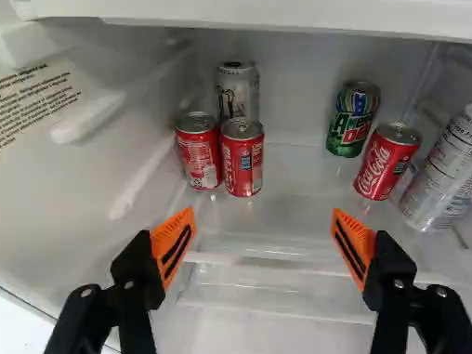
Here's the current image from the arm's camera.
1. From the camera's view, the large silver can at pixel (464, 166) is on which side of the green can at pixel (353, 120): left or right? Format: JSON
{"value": "right"}
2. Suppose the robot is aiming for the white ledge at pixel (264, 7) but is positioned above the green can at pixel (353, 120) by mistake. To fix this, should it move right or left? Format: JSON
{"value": "left"}
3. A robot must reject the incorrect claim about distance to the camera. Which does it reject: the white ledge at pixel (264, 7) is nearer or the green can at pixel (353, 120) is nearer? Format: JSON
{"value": "the green can is nearer"}
